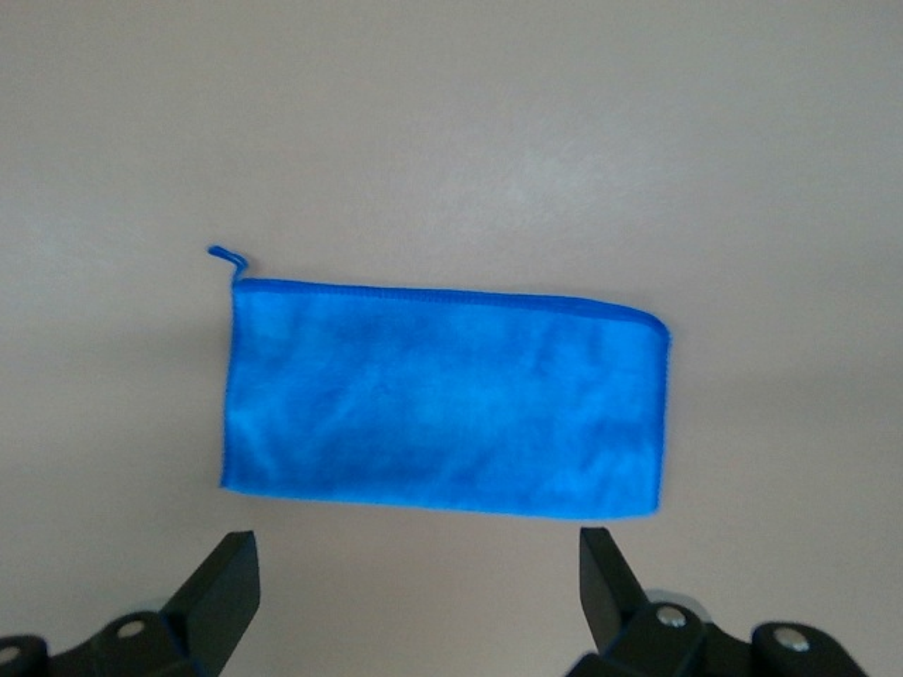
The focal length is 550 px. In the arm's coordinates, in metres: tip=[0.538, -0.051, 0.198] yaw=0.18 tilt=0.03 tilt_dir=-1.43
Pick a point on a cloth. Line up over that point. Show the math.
Cloth: pixel (425, 398)
Going straight down, the gripper lands at: (436, 387)
Offset right in the picture ≈ -0.007 m
Offset up in the picture ≈ -0.007 m
Picture right, in the arm's axes = (cos(yaw), sin(yaw)) = (cos(0.18), sin(0.18)) = (0.984, 0.179)
Picture up, in the arm's axes = (-sin(yaw), cos(yaw)) = (-0.179, 0.984)
Move = offset right * picture right + offset up * picture up = -0.007 * (0.984, 0.179) + (-0.007) * (-0.179, 0.984) = (-0.006, -0.008) m
Goal = tip + move = (0.538, -0.051) + (-0.006, -0.008) = (0.532, -0.059) m
Distance to move = sqrt((-0.006)^2 + (-0.008)^2) = 0.010 m
Lined up before the move (within 0.02 m)? 0.010 < 0.02, so yes
